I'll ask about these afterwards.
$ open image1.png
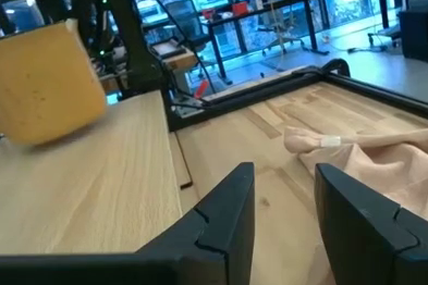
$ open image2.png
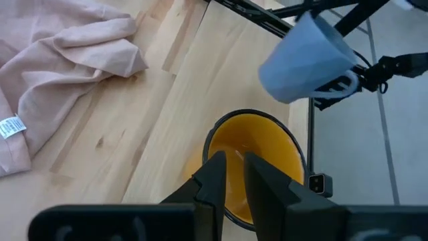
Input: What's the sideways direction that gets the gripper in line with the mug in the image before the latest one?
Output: Left.
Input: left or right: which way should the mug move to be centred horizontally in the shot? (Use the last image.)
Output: Left.
